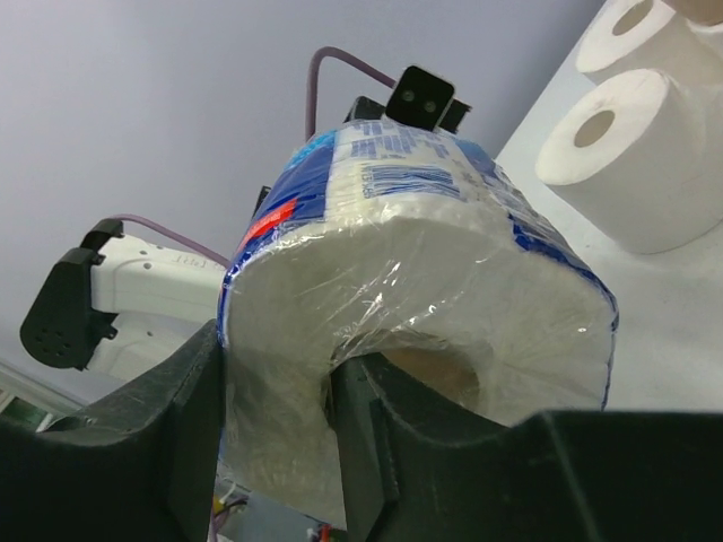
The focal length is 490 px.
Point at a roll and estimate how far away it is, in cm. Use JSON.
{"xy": [646, 163], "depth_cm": 34.7}
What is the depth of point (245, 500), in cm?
84.1
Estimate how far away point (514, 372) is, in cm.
11.9
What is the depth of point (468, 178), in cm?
13.0
